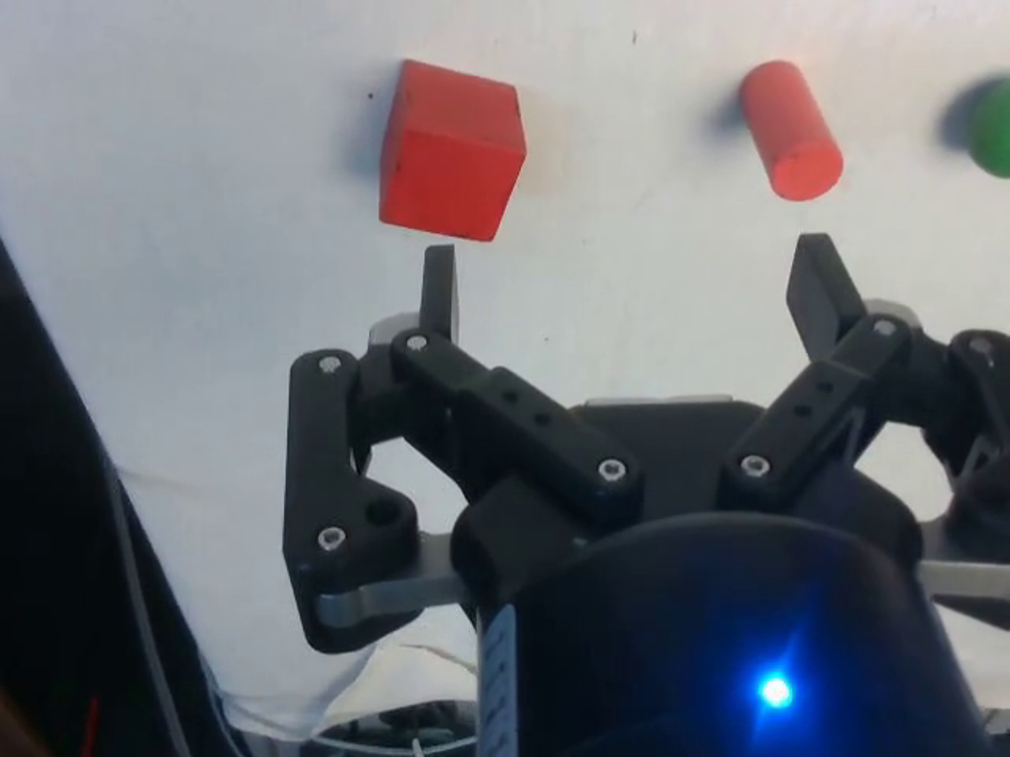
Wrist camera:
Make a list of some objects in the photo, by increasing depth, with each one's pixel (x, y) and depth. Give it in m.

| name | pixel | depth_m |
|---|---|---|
| red cube | [455, 142] | 0.375 |
| red cylinder | [802, 158] | 0.382 |

